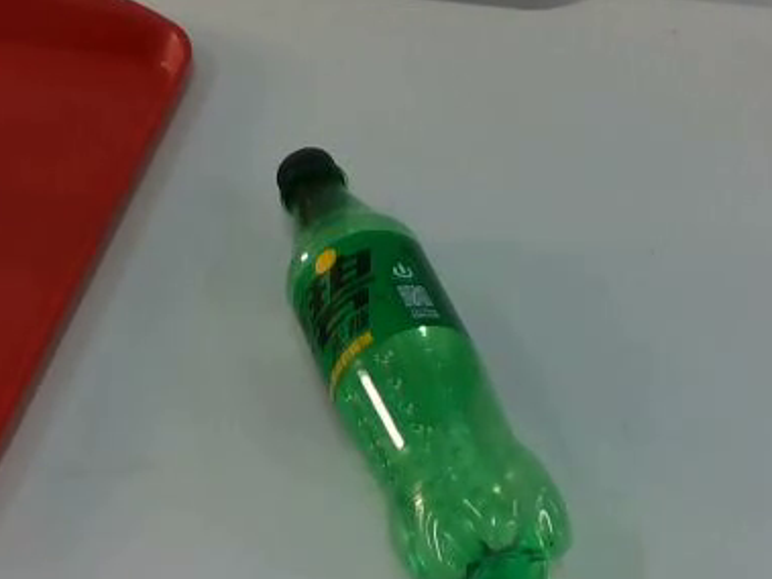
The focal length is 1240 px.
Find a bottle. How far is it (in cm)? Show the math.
Pixel: (477, 510)
Endpoints: (340, 416), (469, 343)
Apparent span = √((469 − 340)² + (416 − 343)²) = 148 px
Real span ≈ 5.7 cm
Depth = focal length × real span / apparent span = 1240 × 5.7 / 148 = 47.8 cm
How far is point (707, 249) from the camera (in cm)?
58.7
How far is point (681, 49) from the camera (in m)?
0.694
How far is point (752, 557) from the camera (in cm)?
47.3
